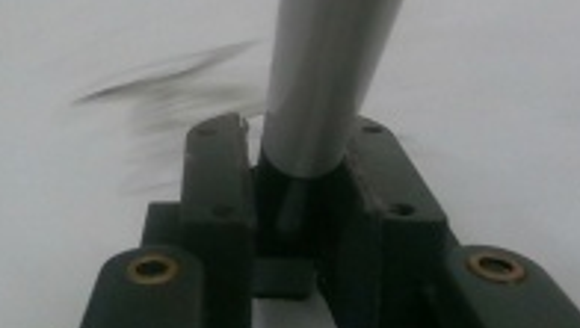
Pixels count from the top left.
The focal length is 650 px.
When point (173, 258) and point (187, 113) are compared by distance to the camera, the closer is point (173, 258).
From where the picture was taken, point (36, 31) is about 16 centimeters away.
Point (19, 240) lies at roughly 14 centimeters from the camera.
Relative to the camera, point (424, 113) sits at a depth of 12 centimeters.
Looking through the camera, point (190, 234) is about 7 centimeters away.
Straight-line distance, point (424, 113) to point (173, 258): 7 centimeters.
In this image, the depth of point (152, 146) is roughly 14 centimeters.
